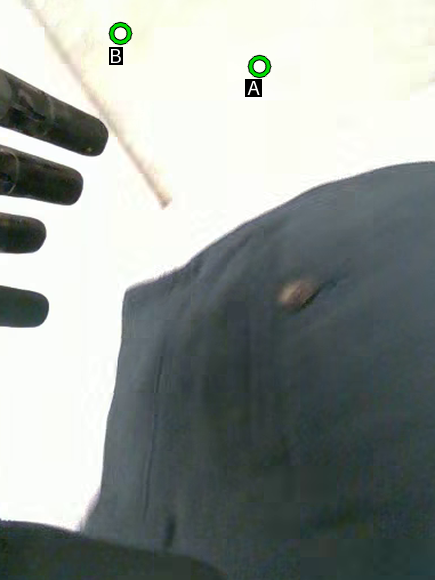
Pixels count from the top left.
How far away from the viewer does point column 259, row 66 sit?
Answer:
Around 67.4 centimeters
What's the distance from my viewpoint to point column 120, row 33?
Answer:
Around 73.4 centimeters
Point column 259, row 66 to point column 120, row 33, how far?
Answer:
Around 23.8 centimeters
